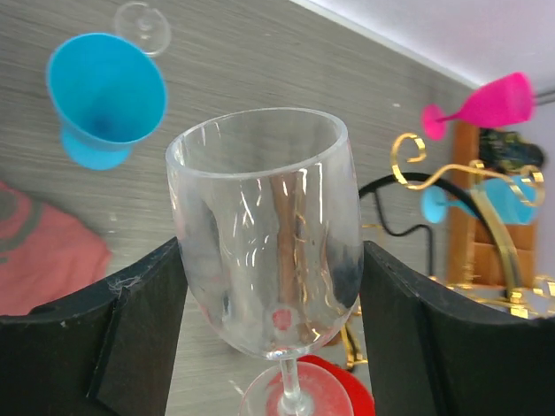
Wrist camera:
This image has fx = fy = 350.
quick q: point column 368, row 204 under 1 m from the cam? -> yep
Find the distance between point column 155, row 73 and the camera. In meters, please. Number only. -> 0.279
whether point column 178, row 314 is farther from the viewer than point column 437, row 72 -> nope
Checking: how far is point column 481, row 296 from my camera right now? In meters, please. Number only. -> 0.760
